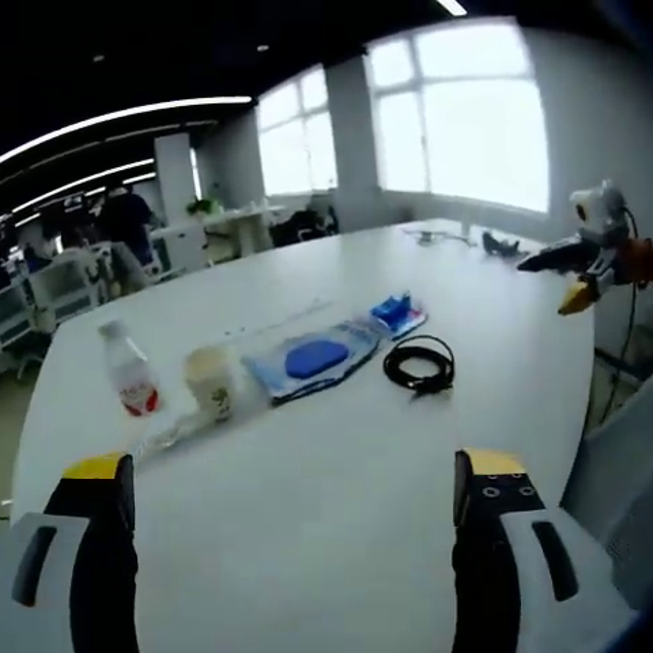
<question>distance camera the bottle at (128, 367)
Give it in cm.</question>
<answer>27.3 cm.</answer>
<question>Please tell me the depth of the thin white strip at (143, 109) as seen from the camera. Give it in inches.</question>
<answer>104.8 in.</answer>
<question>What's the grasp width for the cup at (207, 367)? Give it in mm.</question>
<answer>52 mm.</answer>
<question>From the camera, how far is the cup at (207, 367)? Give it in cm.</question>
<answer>34.3 cm.</answer>
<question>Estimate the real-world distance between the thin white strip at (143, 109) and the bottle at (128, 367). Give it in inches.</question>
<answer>168.1 in.</answer>
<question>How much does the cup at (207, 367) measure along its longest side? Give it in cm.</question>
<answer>9.9 cm.</answer>
